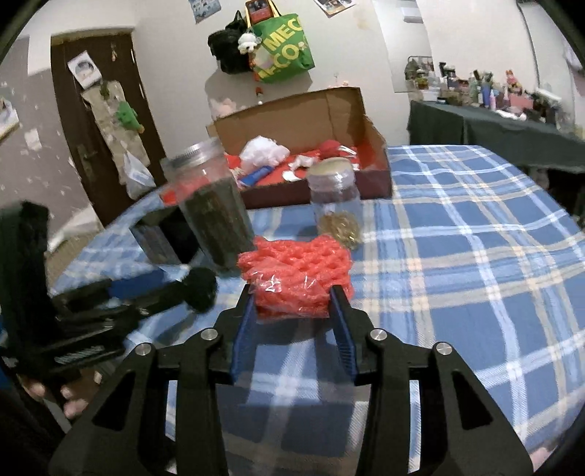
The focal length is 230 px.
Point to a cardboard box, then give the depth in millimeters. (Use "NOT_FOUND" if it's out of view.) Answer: (310, 116), 454 mm
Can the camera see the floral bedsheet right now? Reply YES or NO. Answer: NO
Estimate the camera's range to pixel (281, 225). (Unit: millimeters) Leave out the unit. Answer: 270
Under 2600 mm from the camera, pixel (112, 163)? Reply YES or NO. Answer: YES
